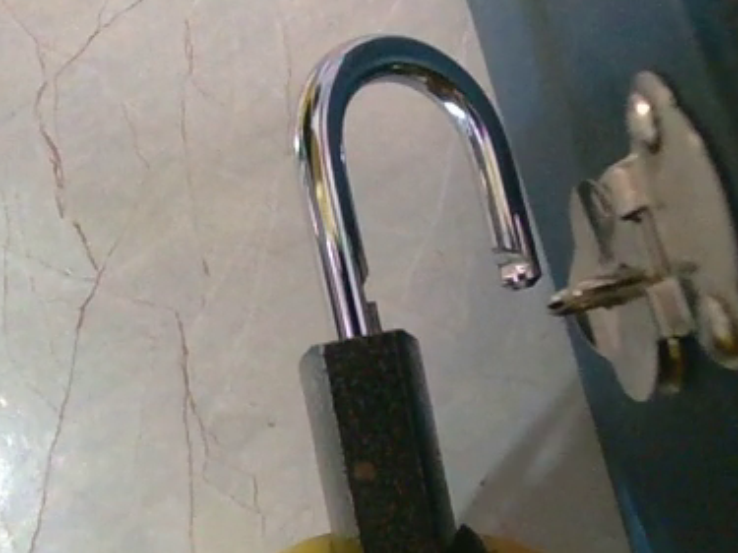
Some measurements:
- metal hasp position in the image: (656, 288)
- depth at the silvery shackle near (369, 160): 12.7 centimetres
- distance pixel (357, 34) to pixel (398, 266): 4.2 centimetres
